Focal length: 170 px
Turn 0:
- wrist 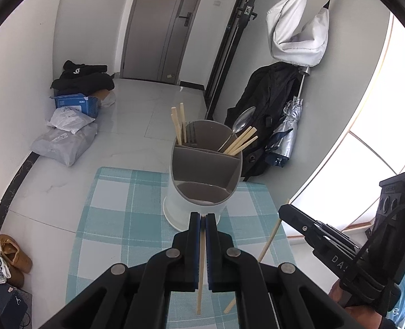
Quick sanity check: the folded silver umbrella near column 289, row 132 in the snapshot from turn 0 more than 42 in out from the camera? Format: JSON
{"estimate": false}

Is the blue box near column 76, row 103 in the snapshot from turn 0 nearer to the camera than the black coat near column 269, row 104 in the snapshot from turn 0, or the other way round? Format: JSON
{"estimate": "black coat"}

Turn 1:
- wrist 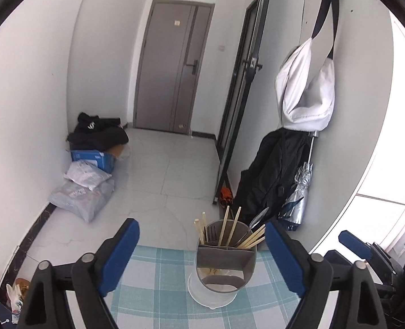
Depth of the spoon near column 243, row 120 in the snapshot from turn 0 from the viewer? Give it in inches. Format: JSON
{"estimate_in": 10.5}

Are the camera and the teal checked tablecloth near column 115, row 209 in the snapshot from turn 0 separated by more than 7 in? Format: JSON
{"estimate": true}

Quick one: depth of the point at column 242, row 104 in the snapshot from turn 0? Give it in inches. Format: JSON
{"estimate_in": 26.0}

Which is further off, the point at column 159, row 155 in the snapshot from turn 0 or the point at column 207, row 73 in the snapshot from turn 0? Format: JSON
{"estimate": "point at column 207, row 73 in the snapshot from turn 0"}

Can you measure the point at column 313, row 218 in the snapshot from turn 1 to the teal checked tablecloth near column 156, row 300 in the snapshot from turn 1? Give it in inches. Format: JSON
{"estimate_in": 19.6}

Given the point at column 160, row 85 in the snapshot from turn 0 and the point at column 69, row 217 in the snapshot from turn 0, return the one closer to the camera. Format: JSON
{"estimate": "point at column 69, row 217 in the snapshot from turn 0"}

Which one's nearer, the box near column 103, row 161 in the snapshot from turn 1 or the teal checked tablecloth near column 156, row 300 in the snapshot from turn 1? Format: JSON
{"estimate": "teal checked tablecloth"}

